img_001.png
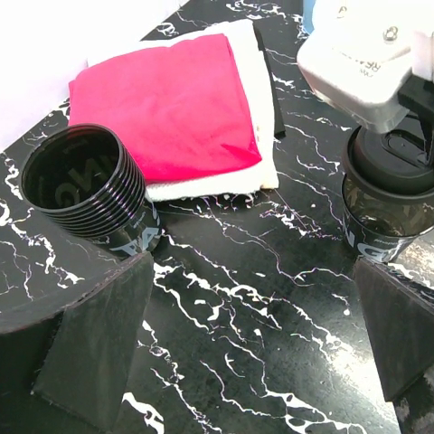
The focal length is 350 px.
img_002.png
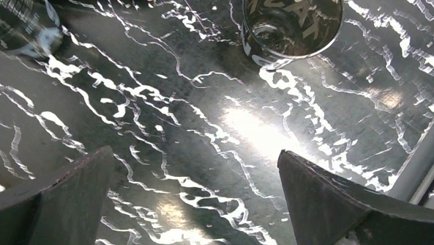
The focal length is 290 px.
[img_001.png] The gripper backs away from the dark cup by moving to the right.
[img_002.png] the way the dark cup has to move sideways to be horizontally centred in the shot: left.
